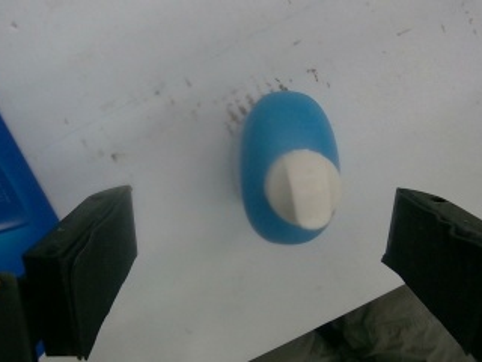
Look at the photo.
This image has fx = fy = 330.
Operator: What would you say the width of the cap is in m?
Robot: 0.031 m
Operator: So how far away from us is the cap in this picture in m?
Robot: 0.134 m
